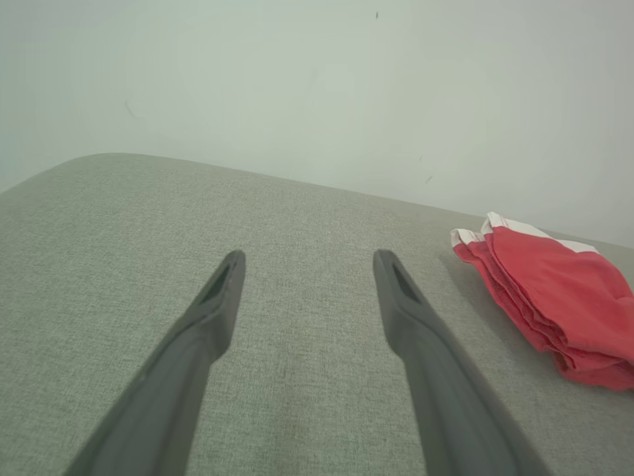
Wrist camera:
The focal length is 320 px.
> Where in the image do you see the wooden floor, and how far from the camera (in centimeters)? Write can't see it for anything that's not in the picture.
can't see it
> Locate the garment with one point. Write can't see it for anything that's not in the picture.
<576, 305>
